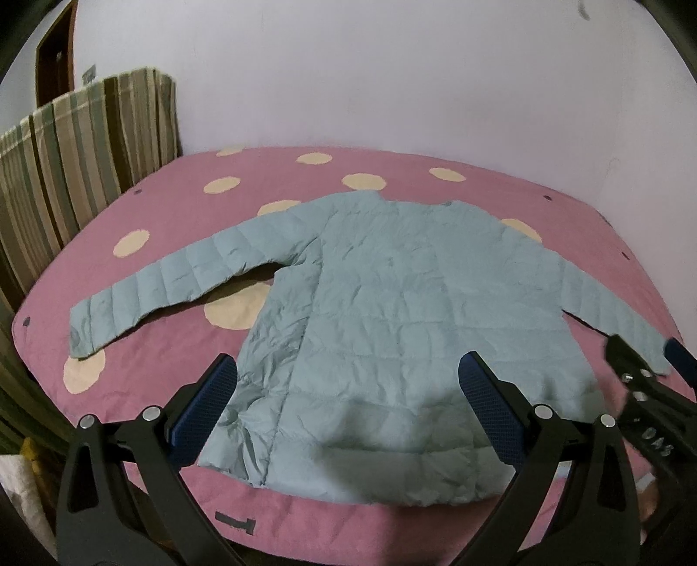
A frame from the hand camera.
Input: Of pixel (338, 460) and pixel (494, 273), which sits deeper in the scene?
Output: Pixel (494, 273)
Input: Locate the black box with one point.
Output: I don't see a black box.
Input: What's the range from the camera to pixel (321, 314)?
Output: 30.8 centimeters
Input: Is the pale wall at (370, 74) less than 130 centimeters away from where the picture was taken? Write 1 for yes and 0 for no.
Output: 1
